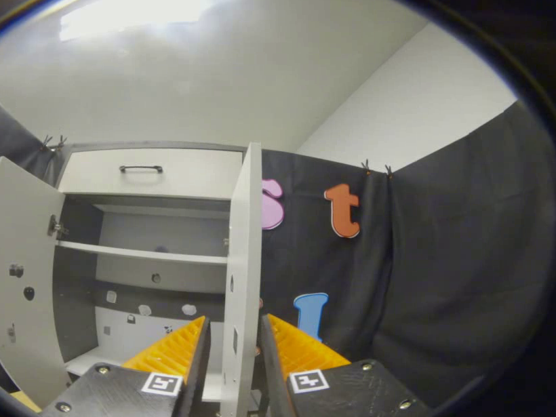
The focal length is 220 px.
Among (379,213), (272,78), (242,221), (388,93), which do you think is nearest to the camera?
(242,221)

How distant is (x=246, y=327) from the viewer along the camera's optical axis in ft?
0.641

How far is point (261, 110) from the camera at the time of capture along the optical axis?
222.6 cm

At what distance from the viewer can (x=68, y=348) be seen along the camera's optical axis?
0.288 metres

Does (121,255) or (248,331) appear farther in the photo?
(121,255)

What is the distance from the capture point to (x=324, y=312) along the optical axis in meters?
0.798

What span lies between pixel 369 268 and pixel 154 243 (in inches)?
35.08

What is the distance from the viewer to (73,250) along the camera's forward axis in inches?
17.15

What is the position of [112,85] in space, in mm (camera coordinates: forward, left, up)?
(1338, 1471, 1428)

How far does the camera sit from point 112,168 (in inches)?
17.84

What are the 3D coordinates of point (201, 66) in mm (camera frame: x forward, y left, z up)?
(1496, 581, 1470)

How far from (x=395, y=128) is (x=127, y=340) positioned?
7.025ft

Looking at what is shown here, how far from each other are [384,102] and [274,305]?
6.482ft

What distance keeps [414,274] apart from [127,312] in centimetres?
118.0

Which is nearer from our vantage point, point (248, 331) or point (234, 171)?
point (248, 331)

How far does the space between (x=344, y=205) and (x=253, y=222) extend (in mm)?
814

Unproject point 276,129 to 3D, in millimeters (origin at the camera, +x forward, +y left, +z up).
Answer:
(2582, -16, 1112)

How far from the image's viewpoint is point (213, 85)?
1763 millimetres

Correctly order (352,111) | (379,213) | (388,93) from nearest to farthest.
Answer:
(379,213)
(388,93)
(352,111)

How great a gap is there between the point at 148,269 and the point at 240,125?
225.4 centimetres

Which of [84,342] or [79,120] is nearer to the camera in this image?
[84,342]

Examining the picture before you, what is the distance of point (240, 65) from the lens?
157.4 centimetres

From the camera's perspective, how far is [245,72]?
1.673m
